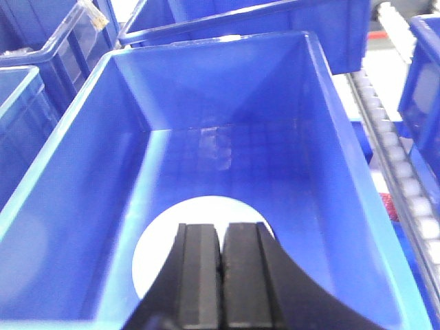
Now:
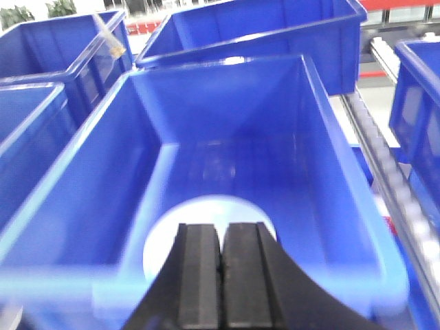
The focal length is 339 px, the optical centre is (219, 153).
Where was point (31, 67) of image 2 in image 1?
[7, 40]
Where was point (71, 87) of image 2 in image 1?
[49, 68]
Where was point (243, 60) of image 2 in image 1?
[239, 37]
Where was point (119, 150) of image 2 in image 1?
[104, 142]
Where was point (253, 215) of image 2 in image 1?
[251, 213]
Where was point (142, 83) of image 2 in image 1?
[127, 64]
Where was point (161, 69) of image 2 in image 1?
[148, 47]
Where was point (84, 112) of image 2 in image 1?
[65, 94]
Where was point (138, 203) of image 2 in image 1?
[127, 198]
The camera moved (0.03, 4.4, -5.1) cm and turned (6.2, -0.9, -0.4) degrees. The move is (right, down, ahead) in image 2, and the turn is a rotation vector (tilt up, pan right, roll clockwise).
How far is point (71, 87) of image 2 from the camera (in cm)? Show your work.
Match in image 1: (49, 68)
Lens distortion: small
With the camera's turn undone = (49, 68) rotated by (-6.2, 0.9, 0.4) degrees = (60, 105)
Disparity in y = 105 - 87 = 18 px
Pixels from centre = 105 - 153 = -48 px
Depth = (focal length × move down - pixels from centre × move ahead) / disparity = (339 × 4.4 - (-48) × (-5.1)) / 18 = (1491.6 - 244.8) / 18 = 1246.8 / 18 = 69.3 cm
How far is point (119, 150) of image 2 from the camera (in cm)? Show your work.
Match in image 1: (104, 142)
Lens distortion: small
With the camera's turn undone = (104, 142) rotated by (-6.2, 0.9, 0.4) degrees = (110, 178)
Disparity in y = 178 - 150 = 28 px
Pixels from centre = 178 - 153 = 25 px
Depth = (focal length × move down - pixels from centre × move ahead) / disparity = (339 × 4.4 - 25 × (-5.1)) / 28 = (1491.6 - (-127.5)) / 28 = 1619.1 / 28 = 57.8 cm
